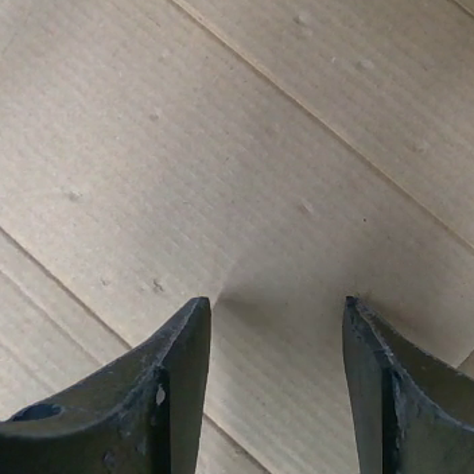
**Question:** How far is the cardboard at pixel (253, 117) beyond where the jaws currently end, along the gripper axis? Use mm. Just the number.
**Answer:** 49

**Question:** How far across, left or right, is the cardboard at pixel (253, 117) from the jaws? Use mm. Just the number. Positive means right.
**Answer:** -6

